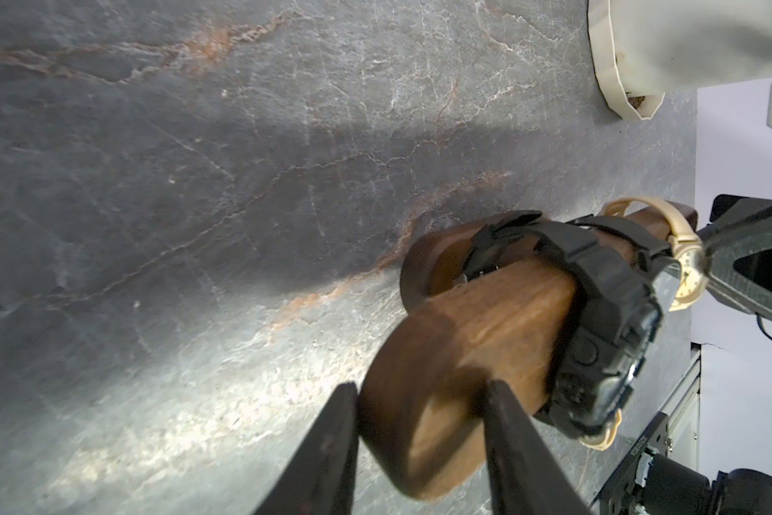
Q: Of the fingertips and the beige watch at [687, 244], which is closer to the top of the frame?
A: The beige watch at [687, 244].
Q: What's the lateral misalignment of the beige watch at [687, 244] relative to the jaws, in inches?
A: Right: 5.5 inches.
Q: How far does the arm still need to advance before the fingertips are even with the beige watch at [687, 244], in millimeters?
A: Around 88 millimeters.
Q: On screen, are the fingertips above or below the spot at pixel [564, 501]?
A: Above.
